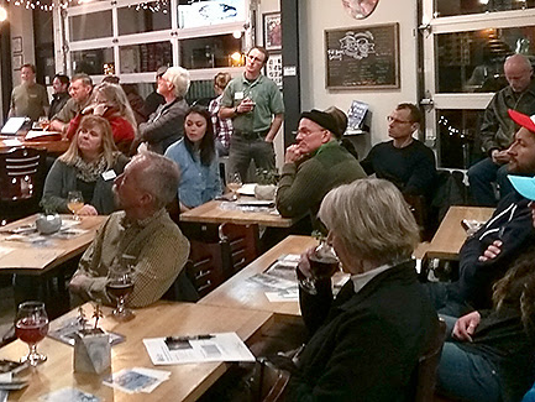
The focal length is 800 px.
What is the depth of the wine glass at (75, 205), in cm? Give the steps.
Opposite edges: (75, 190), (75, 216)
Actual size ≈ 14.4 cm
Size in the image = 216 - 190 = 26 px
Distance from the camera = focal length × actual size / size in the image = 800 × 14.4 / 26 = 443.1 cm
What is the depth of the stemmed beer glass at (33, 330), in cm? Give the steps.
Opposite edges: (32, 301), (32, 366)
Actual size ≈ 18.1 cm
Size in the image = 366 - 301 = 65 px
Distance from the camera = focal length × actual size / size in the image = 800 × 18.1 / 65 = 222.8 cm
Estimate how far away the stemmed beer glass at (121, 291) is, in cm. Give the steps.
Opposite edges: (121, 255), (121, 321)
Actual size ≈ 22.0 cm
Size in the image = 321 - 255 = 66 px
Distance from the camera = focal length × actual size / size in the image = 800 × 22.0 / 66 = 266.7 cm
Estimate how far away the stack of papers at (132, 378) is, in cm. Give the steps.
Opposite edges: (104, 380), (167, 380)
Actual size ≈ 16.6 cm
Size in the image = 167 - 104 = 63 px
Distance from the camera = focal length × actual size / size in the image = 800 × 16.6 / 63 = 210.8 cm
